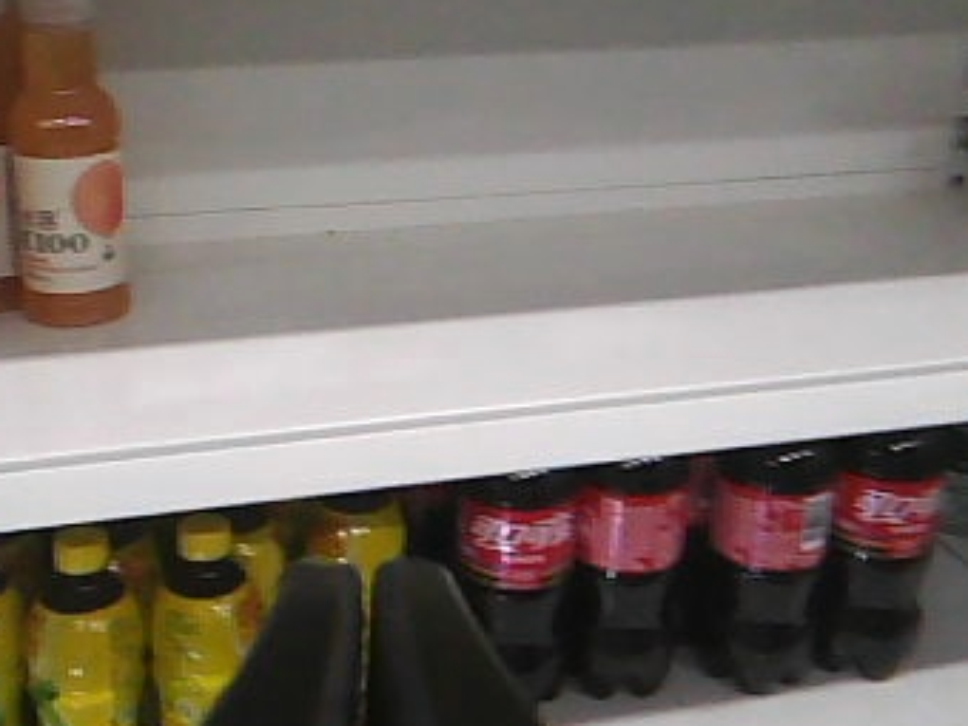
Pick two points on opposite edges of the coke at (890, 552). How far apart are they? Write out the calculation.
True size ≈ 6.9 cm
Endpoints: (833, 542), (928, 559)
Size in pixels = √((928 − 833)² + (559 − 542)²) = 97 px
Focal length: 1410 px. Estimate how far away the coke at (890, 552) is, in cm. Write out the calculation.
Depth = focal length × true size / size in pixels = 1410 × 6.9 / 97 = 100.3 cm
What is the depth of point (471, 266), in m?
0.957
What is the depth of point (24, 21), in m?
0.795
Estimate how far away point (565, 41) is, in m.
1.033
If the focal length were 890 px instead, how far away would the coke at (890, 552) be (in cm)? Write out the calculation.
Depth = focal length × true size / size in pixels = 890 × 6.9 / 97 = 63.3 cm
